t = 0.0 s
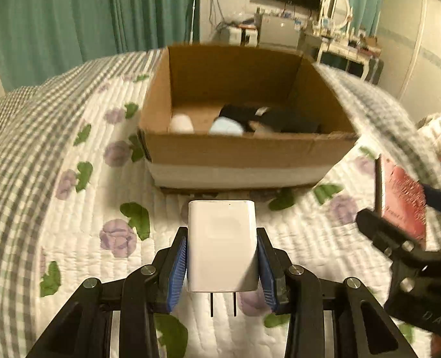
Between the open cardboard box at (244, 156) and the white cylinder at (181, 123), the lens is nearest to the open cardboard box.
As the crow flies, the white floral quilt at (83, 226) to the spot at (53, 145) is 15.0 cm.
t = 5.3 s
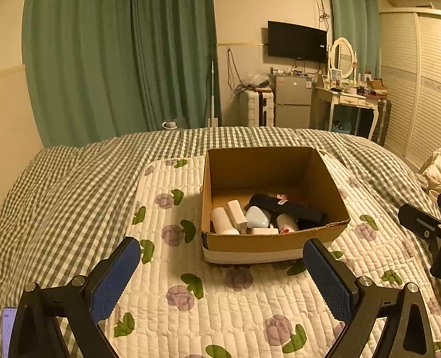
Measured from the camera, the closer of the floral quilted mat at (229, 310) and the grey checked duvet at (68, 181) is the floral quilted mat.
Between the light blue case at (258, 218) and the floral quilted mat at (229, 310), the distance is 17.1 cm.
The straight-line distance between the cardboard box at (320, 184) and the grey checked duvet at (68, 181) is 59.1 cm.
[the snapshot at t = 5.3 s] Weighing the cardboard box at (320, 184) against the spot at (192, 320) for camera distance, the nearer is the spot at (192, 320).
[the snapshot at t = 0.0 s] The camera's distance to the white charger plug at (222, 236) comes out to 10.3 cm.
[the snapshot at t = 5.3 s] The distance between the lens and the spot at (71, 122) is 94.6 cm.
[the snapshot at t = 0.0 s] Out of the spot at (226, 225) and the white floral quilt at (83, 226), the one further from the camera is the white floral quilt at (83, 226).
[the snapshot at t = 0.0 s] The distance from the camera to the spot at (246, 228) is 10.6 cm.
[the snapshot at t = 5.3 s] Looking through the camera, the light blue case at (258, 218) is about 35.2 cm away.
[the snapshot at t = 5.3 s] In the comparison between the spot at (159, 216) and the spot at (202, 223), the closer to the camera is the spot at (202, 223).
